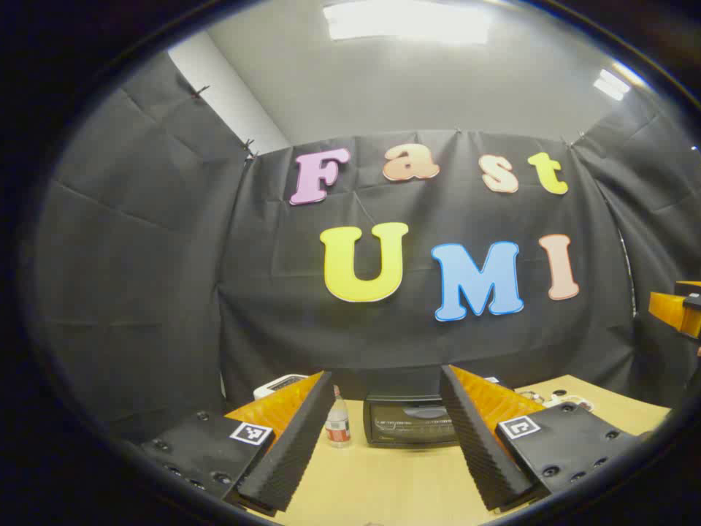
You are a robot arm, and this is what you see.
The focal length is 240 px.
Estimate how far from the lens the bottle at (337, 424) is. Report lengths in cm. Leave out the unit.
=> 44.5
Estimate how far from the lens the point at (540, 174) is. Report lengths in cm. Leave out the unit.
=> 86.7
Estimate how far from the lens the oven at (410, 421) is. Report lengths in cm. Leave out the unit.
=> 41.8
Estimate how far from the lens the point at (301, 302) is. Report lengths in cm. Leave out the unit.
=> 91.6
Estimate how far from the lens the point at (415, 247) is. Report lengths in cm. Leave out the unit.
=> 89.7
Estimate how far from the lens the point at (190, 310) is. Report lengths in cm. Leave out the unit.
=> 75.0
